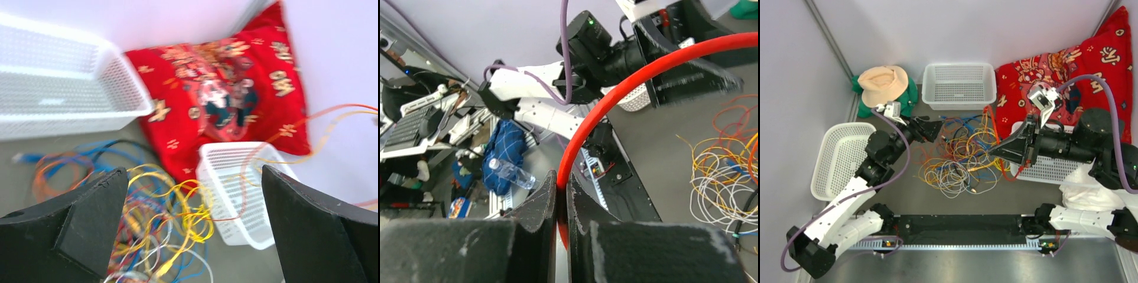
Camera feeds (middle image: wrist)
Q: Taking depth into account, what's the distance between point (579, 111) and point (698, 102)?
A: about 41.5 centimeters
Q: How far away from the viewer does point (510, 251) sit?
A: about 3.1 centimeters
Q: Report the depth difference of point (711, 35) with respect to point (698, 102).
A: about -34.0 centimeters
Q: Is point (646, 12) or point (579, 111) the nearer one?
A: point (646, 12)
